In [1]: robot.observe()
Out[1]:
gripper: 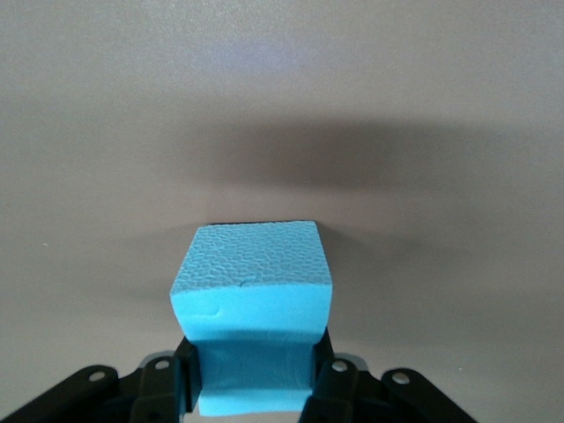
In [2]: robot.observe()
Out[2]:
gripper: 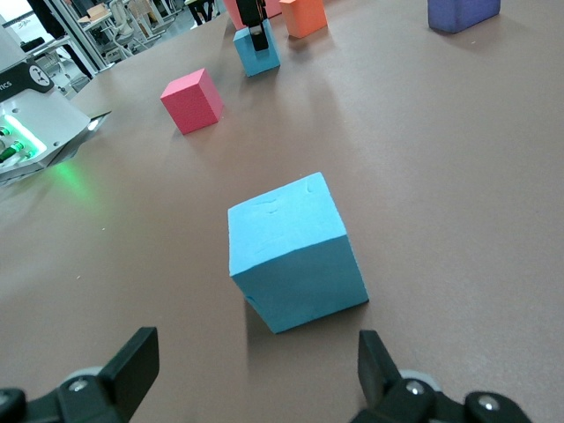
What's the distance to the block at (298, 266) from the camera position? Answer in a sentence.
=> The depth of the block at (298, 266) is 175 mm.
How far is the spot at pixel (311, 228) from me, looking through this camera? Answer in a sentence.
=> The depth of the spot at pixel (311, 228) is 176 mm.
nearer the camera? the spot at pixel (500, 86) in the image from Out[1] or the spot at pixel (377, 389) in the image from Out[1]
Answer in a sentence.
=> Comparing the spot at pixel (500, 86) in the image from Out[1] with the spot at pixel (377, 389) in the image from Out[1], the nearer to the camera is the spot at pixel (377, 389) in the image from Out[1].
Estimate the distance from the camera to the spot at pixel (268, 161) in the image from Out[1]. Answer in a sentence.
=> The spot at pixel (268, 161) in the image from Out[1] lies at roughly 171 mm from the camera.
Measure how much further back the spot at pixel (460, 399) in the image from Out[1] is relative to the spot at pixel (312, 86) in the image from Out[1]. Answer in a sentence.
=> Along the optical axis, the spot at pixel (460, 399) in the image from Out[1] is offset behind the spot at pixel (312, 86) in the image from Out[1] by 69 mm.
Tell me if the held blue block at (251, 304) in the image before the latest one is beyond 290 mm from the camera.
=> no
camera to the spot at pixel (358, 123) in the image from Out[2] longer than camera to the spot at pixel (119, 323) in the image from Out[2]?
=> yes
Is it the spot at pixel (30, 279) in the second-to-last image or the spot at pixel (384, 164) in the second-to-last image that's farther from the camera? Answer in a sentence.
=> Comparing how far the spot at pixel (30, 279) in the second-to-last image and the spot at pixel (384, 164) in the second-to-last image are from the camera, the farther is the spot at pixel (30, 279) in the second-to-last image.
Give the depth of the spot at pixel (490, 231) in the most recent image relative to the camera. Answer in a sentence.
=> In camera coordinates, the spot at pixel (490, 231) in the most recent image has a depth of 206 mm.
